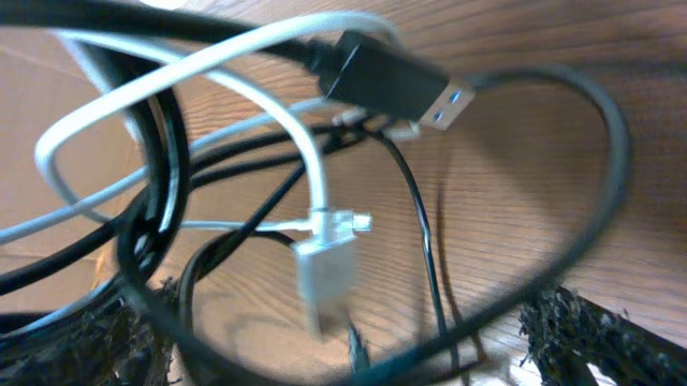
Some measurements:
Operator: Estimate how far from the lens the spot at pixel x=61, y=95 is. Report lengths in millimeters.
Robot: ~718 millimetres.
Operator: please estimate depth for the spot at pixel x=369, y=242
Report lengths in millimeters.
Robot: ~251 millimetres.
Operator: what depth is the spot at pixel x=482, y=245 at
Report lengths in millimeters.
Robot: ~195 millimetres.
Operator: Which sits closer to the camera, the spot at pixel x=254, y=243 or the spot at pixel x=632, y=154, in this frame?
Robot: The spot at pixel x=632, y=154.
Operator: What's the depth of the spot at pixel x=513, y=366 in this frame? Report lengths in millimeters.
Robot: ~171 millimetres.
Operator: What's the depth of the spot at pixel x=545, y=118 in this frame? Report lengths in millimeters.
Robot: ~185 millimetres.
